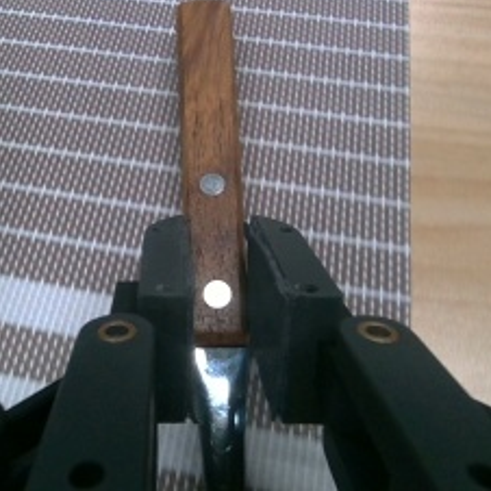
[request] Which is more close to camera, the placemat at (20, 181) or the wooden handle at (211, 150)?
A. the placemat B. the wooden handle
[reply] B.
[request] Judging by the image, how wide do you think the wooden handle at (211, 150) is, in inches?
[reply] 0.5 inches
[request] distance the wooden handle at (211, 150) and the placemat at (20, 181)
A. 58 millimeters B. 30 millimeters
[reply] A.
